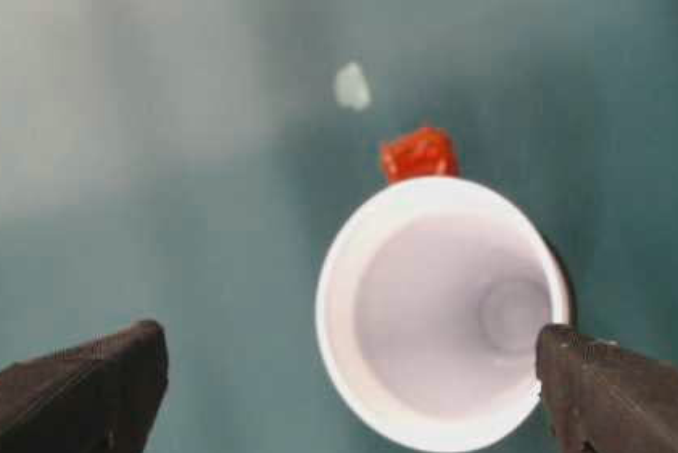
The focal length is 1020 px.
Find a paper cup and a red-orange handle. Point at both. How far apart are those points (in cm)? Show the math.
Paper cup: pixel (440, 311), depth ≈ 35.6 cm
Red-orange handle: pixel (421, 153), depth ≈ 32.4 cm
Offset in the image plane ≈ 5.0 cm
Depth offset = 35.6 - 32.4 = 3.2 cm
Distance = sqrt(offset in the image plane^2 + depth offset^2) = sqrt(5.0^2 + 3.2^2) = 5.9 cm
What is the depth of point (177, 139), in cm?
40.4
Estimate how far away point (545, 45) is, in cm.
38.6
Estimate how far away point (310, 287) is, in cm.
39.4
